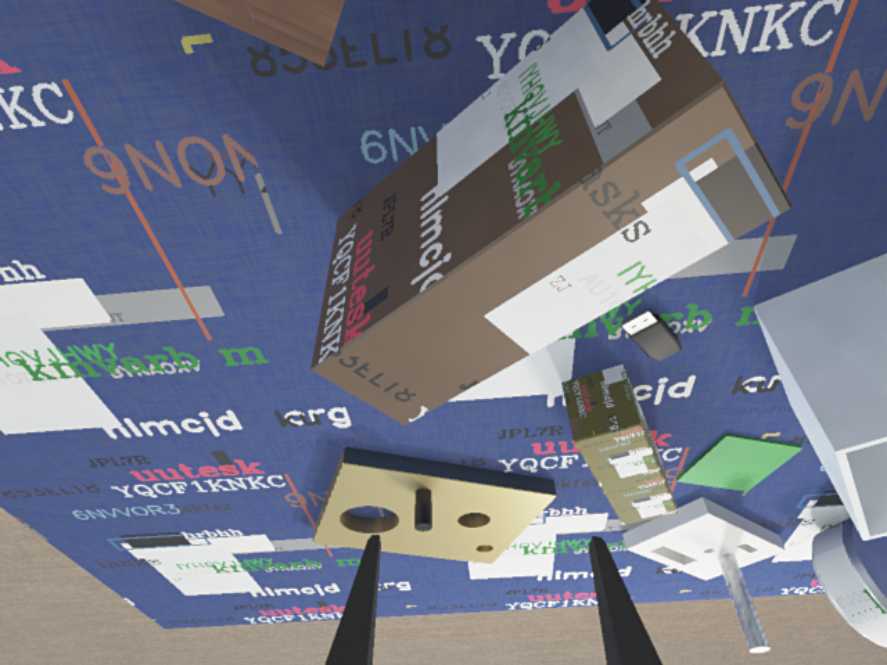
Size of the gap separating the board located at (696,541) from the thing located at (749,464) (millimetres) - 19 mm
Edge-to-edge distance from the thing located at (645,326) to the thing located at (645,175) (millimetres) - 91 mm
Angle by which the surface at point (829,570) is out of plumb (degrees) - 3°
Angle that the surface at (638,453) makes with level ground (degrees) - 0°
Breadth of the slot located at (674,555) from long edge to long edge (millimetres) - 13 mm
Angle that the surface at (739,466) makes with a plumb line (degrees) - 90°
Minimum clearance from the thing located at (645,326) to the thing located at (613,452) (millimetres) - 15 mm
